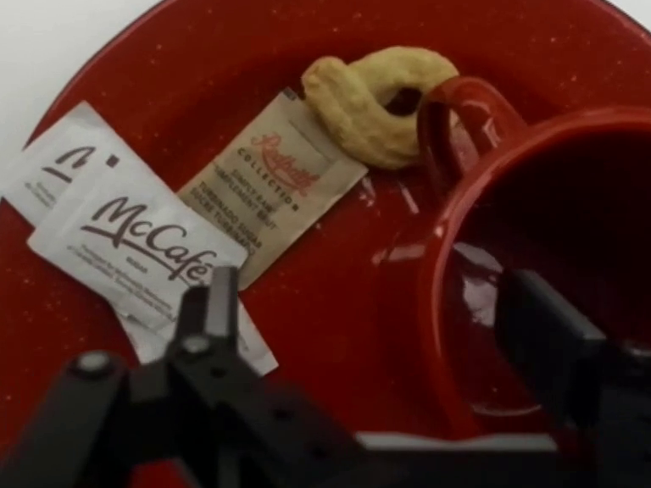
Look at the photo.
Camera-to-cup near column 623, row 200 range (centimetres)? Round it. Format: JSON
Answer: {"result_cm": 19}
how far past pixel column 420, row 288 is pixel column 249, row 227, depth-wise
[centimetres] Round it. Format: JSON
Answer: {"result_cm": 7}
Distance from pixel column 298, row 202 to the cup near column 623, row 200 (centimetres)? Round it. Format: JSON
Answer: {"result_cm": 10}
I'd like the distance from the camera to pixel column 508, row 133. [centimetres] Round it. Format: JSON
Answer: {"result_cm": 17}
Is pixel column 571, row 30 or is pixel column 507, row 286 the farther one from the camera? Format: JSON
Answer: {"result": "pixel column 571, row 30"}
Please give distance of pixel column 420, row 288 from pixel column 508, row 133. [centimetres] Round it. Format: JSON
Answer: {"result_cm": 5}
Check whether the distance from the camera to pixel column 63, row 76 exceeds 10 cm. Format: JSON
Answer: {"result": true}
